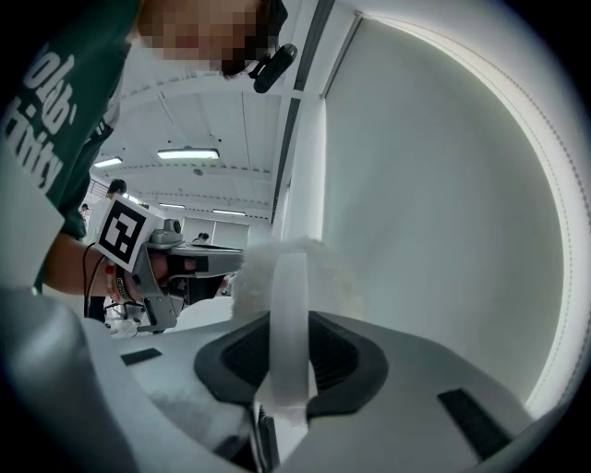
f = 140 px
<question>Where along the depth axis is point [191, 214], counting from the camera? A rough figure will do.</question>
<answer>4.8 metres</answer>
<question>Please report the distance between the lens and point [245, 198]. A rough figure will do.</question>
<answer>4.0 metres</answer>
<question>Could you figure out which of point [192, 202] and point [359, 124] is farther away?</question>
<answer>Point [192, 202]</answer>
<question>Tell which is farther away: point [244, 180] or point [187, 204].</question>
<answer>Point [187, 204]</answer>
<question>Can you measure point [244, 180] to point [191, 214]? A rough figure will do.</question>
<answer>3.5 metres</answer>
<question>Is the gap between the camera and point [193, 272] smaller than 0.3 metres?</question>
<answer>Yep</answer>
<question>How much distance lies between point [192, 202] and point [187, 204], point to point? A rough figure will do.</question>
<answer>0.5 metres</answer>
